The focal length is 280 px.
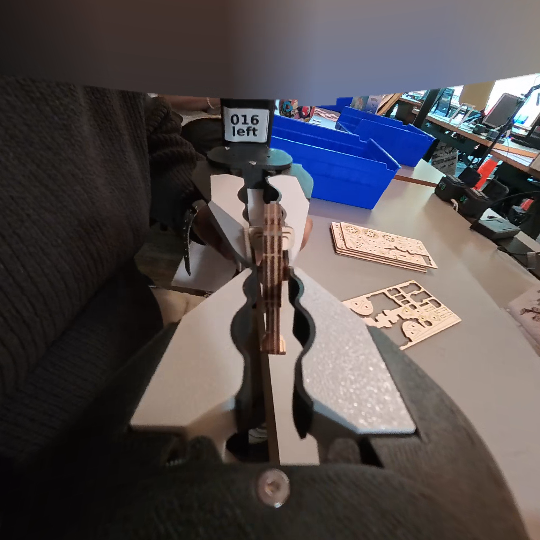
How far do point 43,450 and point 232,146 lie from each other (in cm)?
27.0

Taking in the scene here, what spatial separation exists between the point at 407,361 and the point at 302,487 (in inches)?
1.87

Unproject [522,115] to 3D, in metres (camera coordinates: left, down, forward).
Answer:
(-3.657, -2.204, 4.225)

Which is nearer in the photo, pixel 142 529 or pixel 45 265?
pixel 142 529

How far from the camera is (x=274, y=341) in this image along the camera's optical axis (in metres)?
0.143

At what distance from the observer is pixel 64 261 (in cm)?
15.7

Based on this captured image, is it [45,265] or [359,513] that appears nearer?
[359,513]

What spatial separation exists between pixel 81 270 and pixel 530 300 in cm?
56.6

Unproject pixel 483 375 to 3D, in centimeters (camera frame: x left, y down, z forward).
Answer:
(-25.6, 12.8, 32.2)

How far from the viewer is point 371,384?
0.232 ft

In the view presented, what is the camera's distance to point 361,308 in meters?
0.369

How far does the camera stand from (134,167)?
0.811 ft

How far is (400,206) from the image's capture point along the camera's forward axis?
71.9 centimetres

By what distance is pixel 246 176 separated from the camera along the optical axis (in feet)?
0.782

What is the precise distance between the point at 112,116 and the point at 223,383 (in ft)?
0.740

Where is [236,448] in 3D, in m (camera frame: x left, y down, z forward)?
(0.026, 0.144, 0.213)

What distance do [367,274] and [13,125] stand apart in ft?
1.372

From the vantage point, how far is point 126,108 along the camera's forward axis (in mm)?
239

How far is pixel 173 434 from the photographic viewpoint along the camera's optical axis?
6.0 centimetres

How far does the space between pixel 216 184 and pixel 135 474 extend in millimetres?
191
